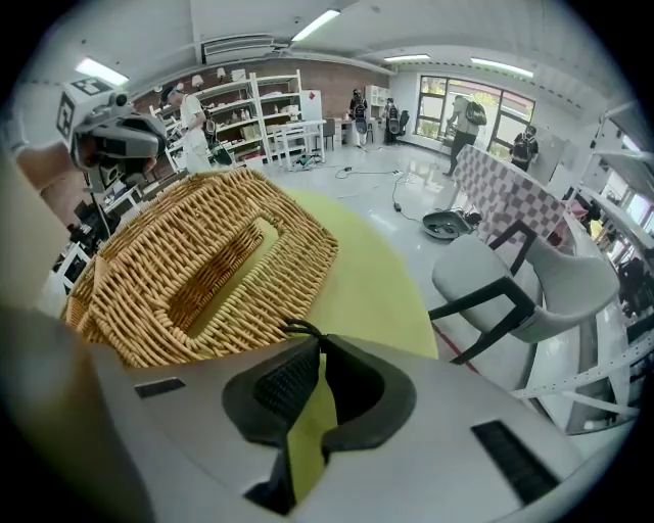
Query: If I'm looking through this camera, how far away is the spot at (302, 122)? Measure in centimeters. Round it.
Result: 212 cm
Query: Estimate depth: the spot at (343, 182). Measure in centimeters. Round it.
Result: 204 cm
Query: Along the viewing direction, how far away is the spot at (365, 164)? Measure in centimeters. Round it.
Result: 257 cm
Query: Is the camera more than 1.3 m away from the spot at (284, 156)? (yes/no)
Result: yes
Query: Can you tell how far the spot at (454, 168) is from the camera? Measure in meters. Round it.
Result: 2.02 m
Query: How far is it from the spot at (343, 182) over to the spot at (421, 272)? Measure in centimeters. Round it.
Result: 163 cm
